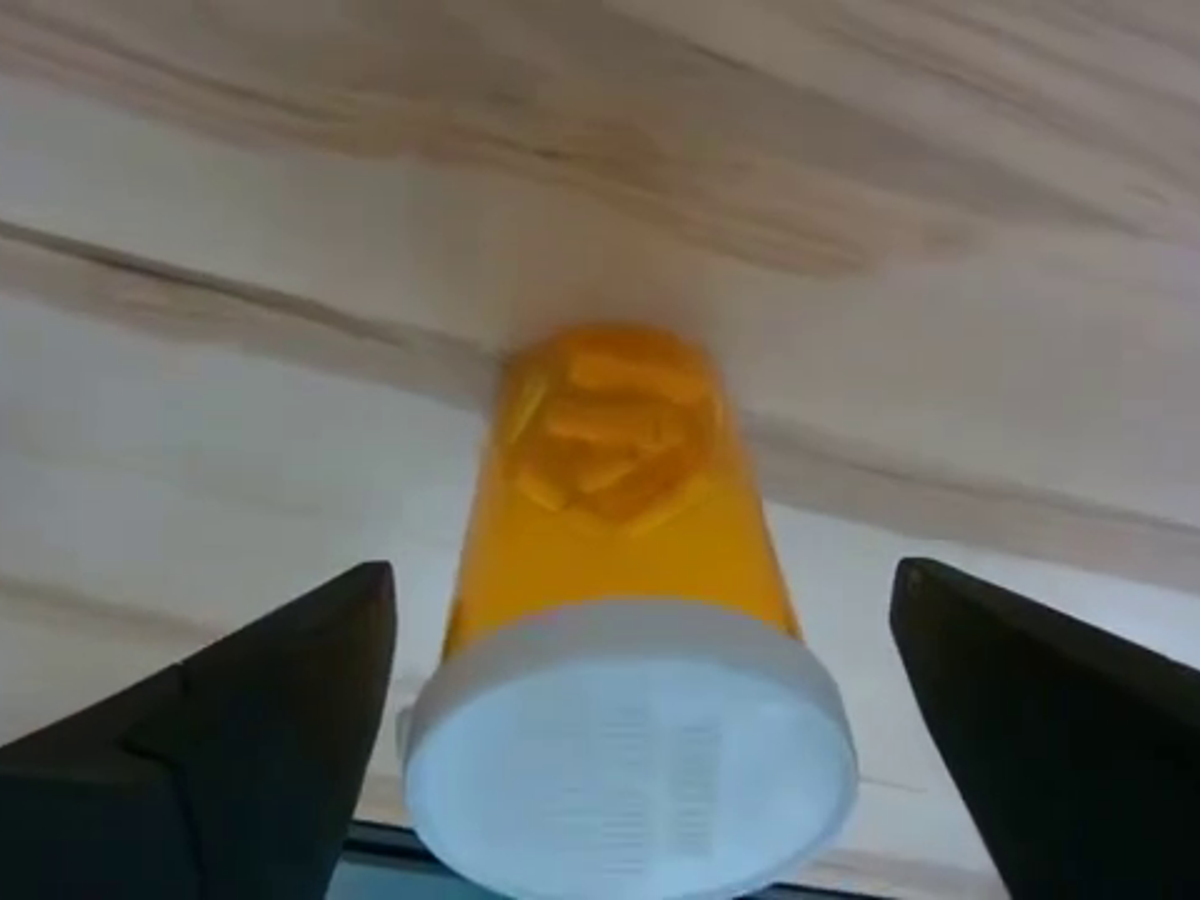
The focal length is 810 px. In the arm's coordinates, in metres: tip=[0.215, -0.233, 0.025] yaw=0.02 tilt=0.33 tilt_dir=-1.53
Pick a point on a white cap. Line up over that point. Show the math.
White cap: pixel (626, 736)
Where the gripper would land: (644, 598)
Error right in the image ≈ -0.005 m
Error up in the image ≈ 0.018 m (measured in the arm's xy plane; from this camera angle, the point appears below the landing spot)
Image right, in the arm's axes = (cos(yaw), sin(yaw)) = (cos(0.02), sin(0.02)) = (1.000, 0.020)
Image up, in the arm's axes = (-sin(yaw), cos(yaw)) = (-0.020, 1.000)
Move = error right × image right + error up × image up = -0.005 × (1.000, 0.020) + 0.018 × (-0.020, 1.000) = (-0.005, 0.018) m
Target = tip + move = (0.215, -0.233) + (-0.005, 0.018) = (0.210, -0.215) m
Distance to move = √((-0.005)² + 0.018²) = 0.019 m
Lined up before moving (within 0.02 m)? 0.019 < 0.02, so yes
